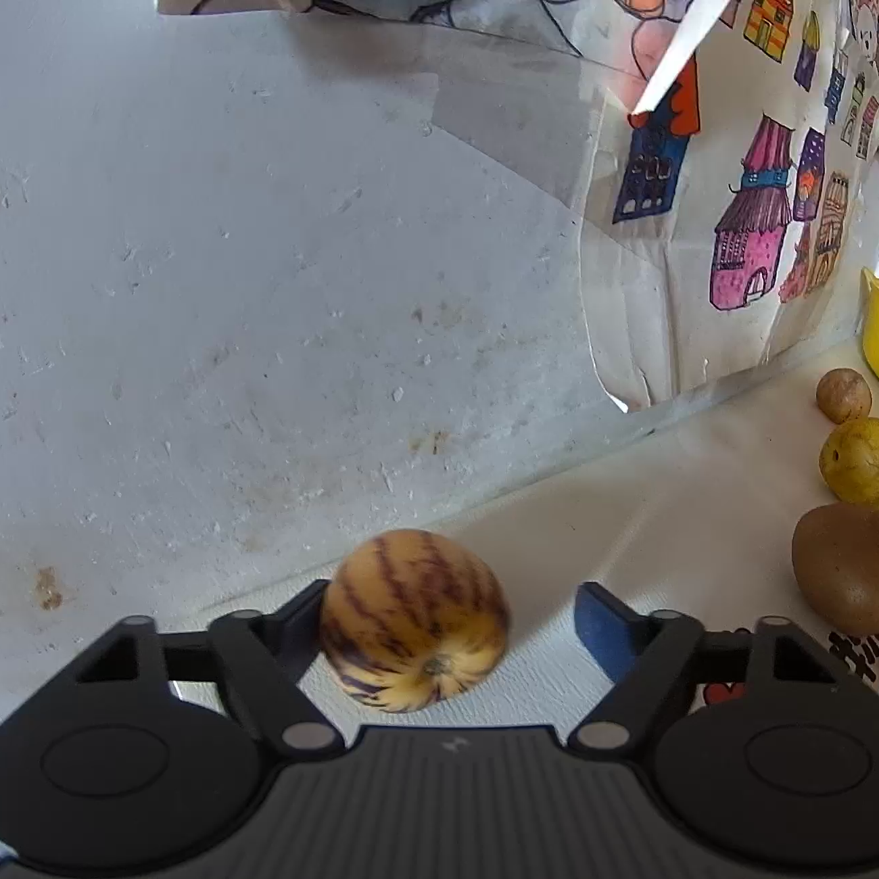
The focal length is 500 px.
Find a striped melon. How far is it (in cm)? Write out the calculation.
Location: (415, 612)
Edge pixels: (324, 651), (498, 583)
Size in the image = sqrt((498 - 324)^2 + (651 - 583)^2) = 187 px
True size ≈ 4.7 cm
Depth = focal length * true size / size in the image = 500 * 4.7 / 187 = 12.6 cm
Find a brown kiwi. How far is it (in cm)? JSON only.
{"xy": [850, 568], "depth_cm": 15.0}
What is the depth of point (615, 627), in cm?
10.8
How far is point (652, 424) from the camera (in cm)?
26.1
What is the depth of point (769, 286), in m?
0.24
